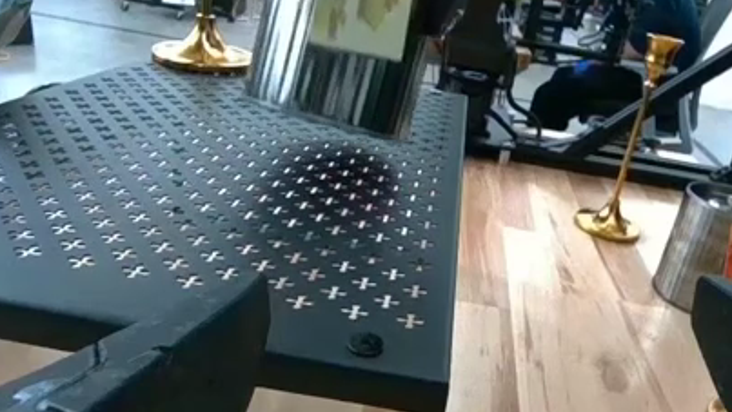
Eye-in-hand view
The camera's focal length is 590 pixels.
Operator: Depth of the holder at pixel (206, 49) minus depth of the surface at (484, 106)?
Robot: Looks like -0.309 m.
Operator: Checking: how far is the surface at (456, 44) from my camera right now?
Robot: That's 0.679 m.
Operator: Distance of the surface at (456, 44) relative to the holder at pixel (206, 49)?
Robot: Somewhere around 0.357 m.
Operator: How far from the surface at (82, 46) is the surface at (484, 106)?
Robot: It comes to 3.439 m.
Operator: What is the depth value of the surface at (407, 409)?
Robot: Around 0.146 m.
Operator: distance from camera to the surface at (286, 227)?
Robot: It's about 0.212 m away.
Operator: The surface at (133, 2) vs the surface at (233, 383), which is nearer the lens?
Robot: The nearer one is the surface at (233, 383).
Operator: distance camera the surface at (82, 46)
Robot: Estimated at 3.563 m.
